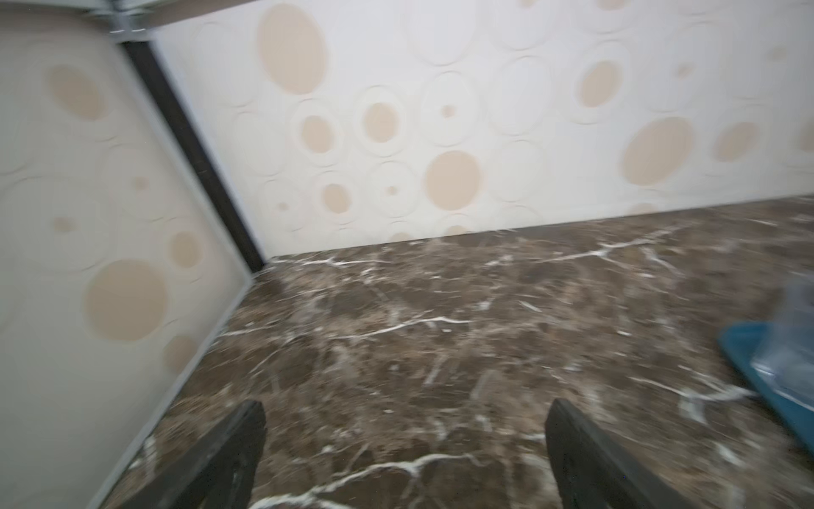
[request] Determine whether the blue tray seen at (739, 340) is within 30 cm of the end-effector fingertips. Return JSON.
[reply] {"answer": false}
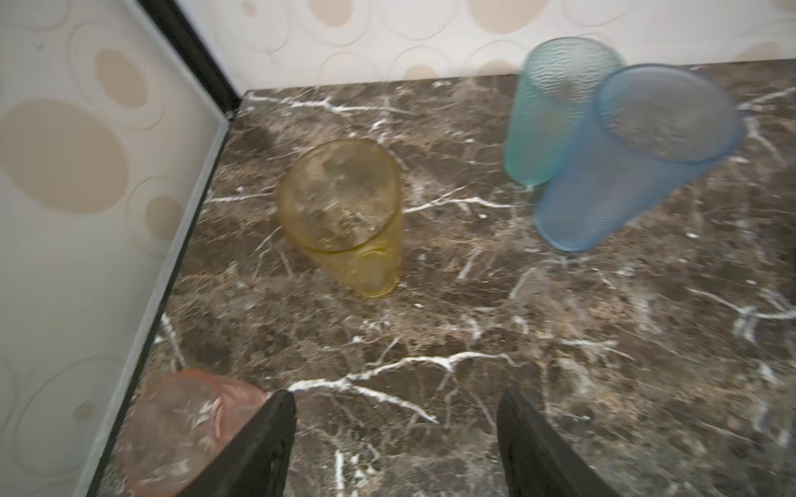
[request] Determine whether the blue tumbler seen at (661, 125) is within 10 cm of the end-effector fingertips. Return JSON.
[reply] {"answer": false}
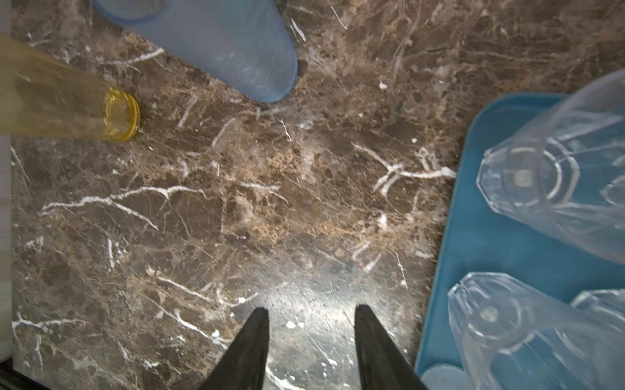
[request] Determine whether the blue tray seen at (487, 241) is within 7.8 cm of the end-effector fingertips. Return JSON.
[reply] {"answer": false}
